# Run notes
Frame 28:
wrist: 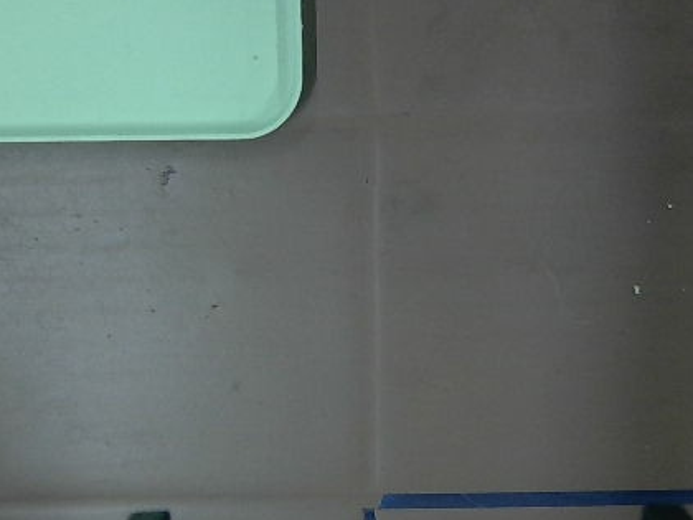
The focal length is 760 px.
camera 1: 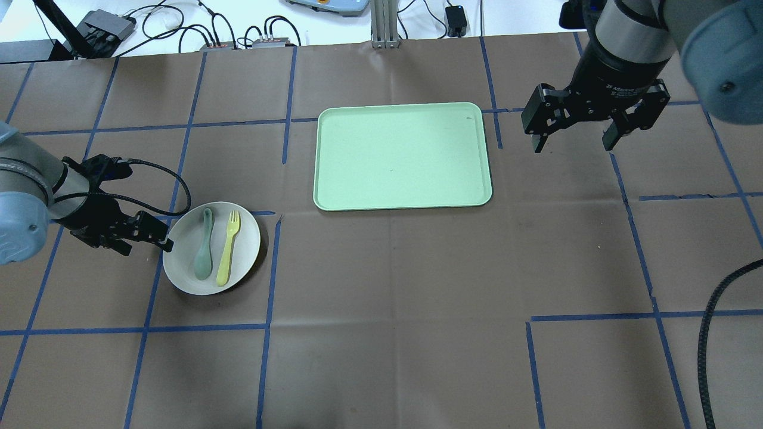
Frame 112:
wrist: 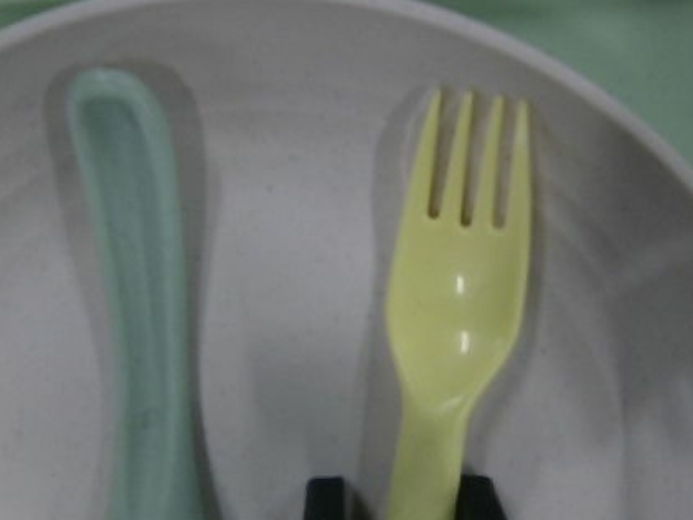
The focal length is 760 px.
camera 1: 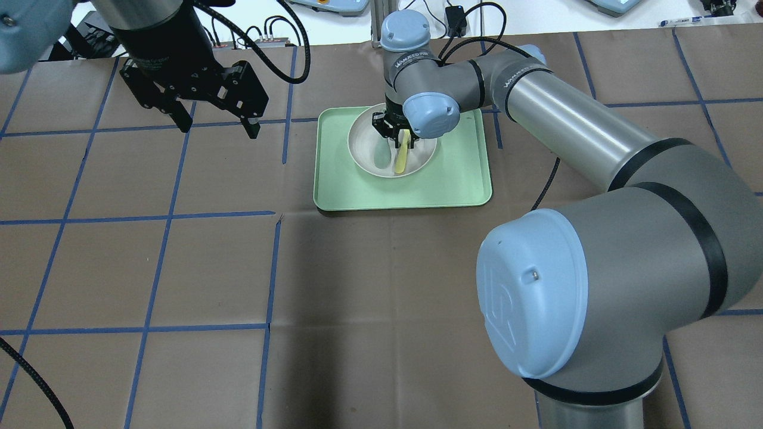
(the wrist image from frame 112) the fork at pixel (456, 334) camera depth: 142 mm
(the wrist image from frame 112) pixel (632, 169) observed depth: 135 mm
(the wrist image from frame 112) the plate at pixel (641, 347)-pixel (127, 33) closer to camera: pixel (127, 33)
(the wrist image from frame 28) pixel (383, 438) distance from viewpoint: 475 mm
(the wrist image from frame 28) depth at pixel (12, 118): 433 mm
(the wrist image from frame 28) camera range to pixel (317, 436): 475 mm
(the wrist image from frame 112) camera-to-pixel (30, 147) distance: 136 mm
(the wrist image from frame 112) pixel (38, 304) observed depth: 150 mm
